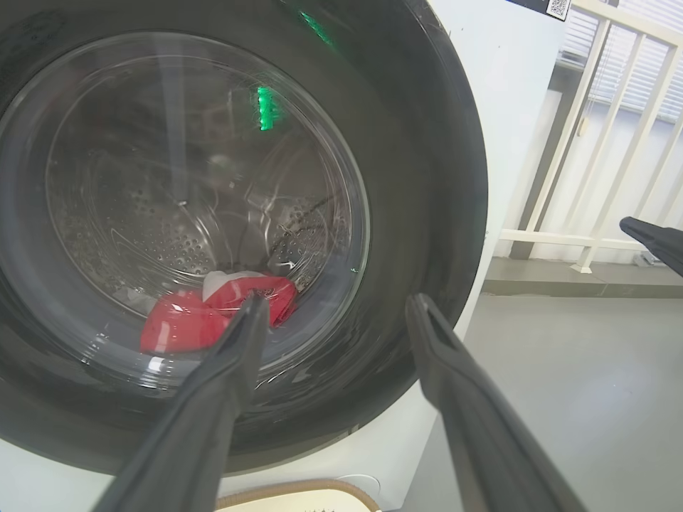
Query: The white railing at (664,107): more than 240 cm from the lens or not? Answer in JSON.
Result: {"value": false}
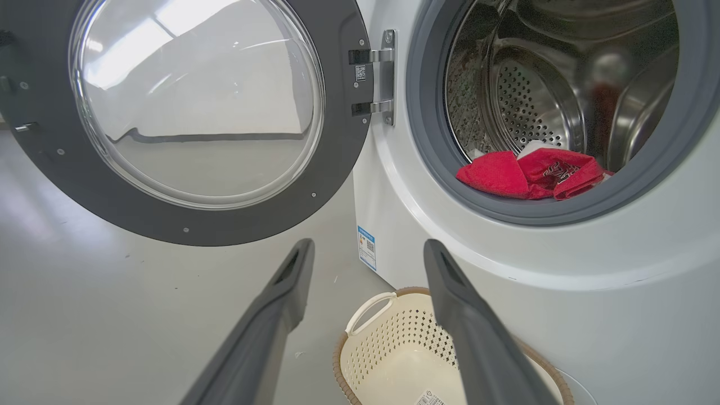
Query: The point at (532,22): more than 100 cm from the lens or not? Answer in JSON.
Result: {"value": false}
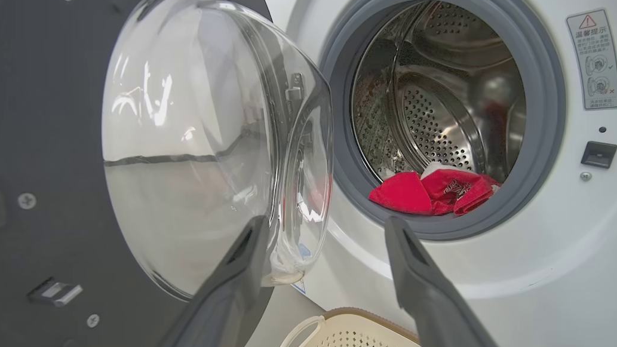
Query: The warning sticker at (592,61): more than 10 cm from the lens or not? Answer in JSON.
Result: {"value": true}
